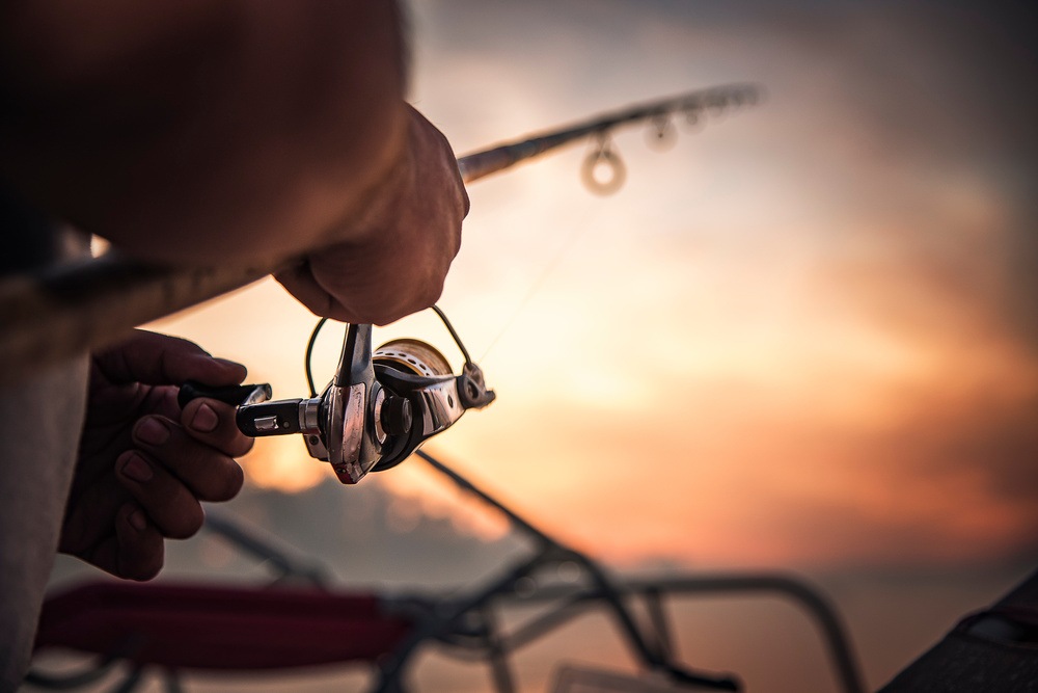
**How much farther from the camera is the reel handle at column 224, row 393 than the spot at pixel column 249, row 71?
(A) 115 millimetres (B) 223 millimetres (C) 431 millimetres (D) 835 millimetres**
(B)

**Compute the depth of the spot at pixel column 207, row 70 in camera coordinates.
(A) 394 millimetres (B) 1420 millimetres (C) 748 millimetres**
(A)

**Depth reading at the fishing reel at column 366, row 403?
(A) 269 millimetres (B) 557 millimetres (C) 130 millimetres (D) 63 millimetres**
(B)

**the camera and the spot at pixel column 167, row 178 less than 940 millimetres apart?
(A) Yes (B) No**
(A)

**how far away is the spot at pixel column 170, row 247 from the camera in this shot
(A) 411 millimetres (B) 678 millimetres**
(A)

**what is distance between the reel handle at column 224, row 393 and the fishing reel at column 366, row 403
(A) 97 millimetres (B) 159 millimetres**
(A)

